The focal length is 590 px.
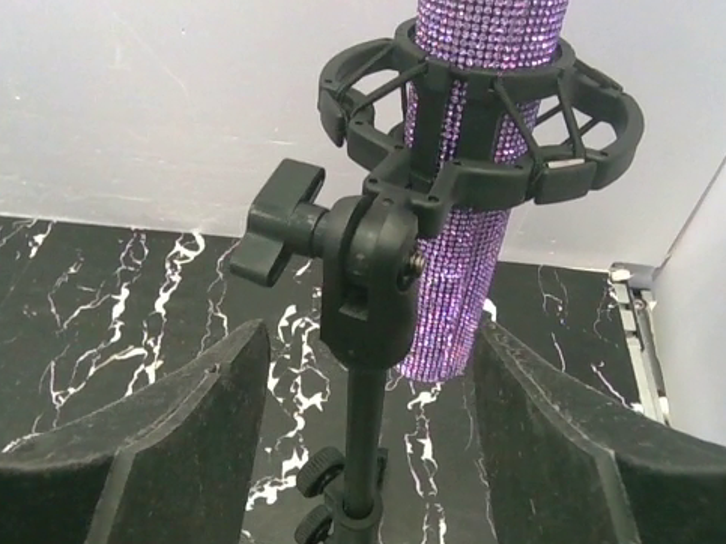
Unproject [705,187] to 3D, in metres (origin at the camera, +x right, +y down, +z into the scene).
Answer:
(0.267, -0.066, 0.449)

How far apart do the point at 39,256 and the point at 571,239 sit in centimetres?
46.4

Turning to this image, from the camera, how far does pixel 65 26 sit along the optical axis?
1.325ft

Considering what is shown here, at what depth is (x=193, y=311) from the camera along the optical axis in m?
0.481

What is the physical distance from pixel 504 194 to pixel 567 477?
3.33 inches

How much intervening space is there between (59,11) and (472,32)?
36.1cm

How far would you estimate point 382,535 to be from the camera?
0.373 meters

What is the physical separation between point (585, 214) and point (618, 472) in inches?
18.12

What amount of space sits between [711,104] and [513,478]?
392mm

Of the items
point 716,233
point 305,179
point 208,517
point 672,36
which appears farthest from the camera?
point 716,233

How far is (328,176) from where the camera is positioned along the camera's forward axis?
0.482 metres

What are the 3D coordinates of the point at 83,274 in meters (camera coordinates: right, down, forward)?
(-0.237, 0.002, 0.502)

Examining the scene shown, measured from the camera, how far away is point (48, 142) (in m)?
0.481

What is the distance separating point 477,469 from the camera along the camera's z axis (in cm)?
40.3

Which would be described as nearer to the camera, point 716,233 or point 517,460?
point 517,460

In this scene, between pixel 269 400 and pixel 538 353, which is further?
pixel 538 353

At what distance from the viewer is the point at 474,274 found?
0.651ft

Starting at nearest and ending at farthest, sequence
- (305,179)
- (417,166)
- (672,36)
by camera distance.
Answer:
(305,179) → (417,166) → (672,36)

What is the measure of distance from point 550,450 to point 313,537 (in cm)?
23.7

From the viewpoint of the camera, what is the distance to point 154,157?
48.2 cm

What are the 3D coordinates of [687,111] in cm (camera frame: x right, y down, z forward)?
(22.9, -11.3, 40.5)

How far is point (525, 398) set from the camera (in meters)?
0.097

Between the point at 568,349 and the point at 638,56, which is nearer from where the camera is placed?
the point at 638,56
